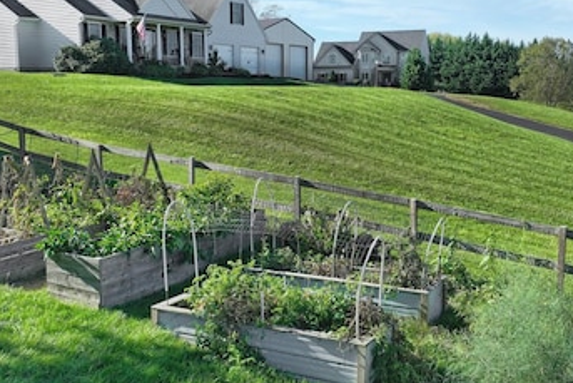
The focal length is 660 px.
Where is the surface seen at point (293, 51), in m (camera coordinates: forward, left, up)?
(45.11, -0.44, 9.41)

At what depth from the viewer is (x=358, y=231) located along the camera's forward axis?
7.63m

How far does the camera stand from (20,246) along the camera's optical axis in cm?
703

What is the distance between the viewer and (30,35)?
1229 inches

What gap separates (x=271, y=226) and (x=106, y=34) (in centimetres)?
2739

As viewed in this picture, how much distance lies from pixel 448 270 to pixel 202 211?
2.83 metres

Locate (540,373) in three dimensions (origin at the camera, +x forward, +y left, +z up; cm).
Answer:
(416, -162, -116)

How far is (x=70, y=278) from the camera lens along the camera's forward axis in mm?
6239

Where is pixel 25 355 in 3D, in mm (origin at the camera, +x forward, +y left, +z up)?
(5087, 2053, -1290)

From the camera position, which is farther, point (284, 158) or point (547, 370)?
point (284, 158)

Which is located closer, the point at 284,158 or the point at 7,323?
the point at 7,323

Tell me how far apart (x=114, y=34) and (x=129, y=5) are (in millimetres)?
1684

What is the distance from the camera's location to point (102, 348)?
5260mm

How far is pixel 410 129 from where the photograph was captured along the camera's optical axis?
2066cm

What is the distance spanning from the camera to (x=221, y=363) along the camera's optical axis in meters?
5.12

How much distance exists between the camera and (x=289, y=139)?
17610mm

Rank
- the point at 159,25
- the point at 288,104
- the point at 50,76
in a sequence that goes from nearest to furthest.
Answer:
the point at 288,104 → the point at 50,76 → the point at 159,25

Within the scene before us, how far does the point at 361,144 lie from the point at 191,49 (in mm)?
21995

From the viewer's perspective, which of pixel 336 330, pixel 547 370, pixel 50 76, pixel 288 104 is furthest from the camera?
pixel 50 76

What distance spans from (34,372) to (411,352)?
113 inches

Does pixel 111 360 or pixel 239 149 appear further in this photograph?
pixel 239 149

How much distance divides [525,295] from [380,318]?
1123 mm

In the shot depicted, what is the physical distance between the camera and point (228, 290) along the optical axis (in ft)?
17.5
